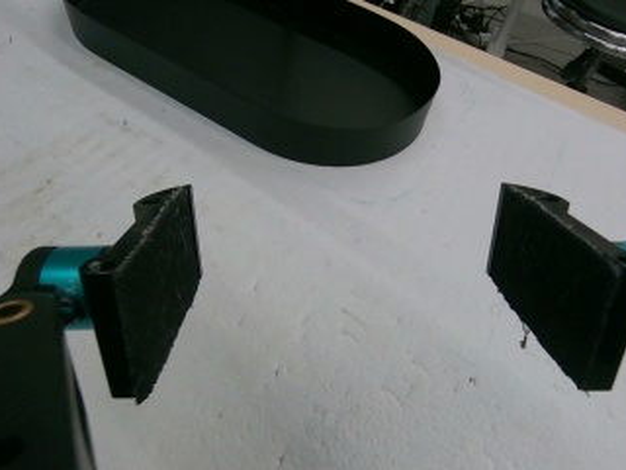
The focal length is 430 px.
The estimated depth of point column 435, row 171 from the camera is 269 millimetres.
Point column 272, row 269 appears at a camera distance of 209 millimetres.
Relative to the camera, point column 298, row 400 sits at a depth of 172 millimetres.
Relative to the camera, point column 619, row 418 sits at a depth of 184 millimetres.
Between point column 96, row 302 and point column 448, row 140, the one more in the foreground is point column 96, row 302.
Along the camera's viewing axis, point column 570, row 365 is 85 millimetres out.
